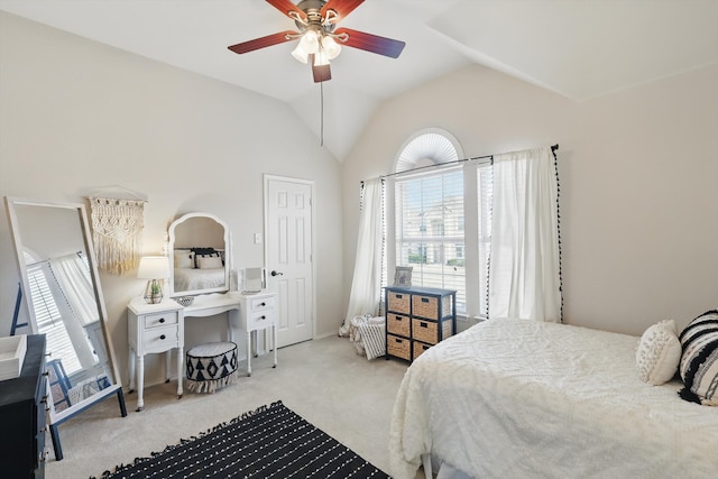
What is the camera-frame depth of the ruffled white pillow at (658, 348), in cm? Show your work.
Edge pixels: (658, 322), (658, 385)
Real span across the view ≈ 29.3 cm
Span in pixels = 385 - 322 = 63 px
Focal length ≈ 320 px
Depth = focal length · real span / span in pixels = 320 · 29.3 / 63 = 148.8 cm
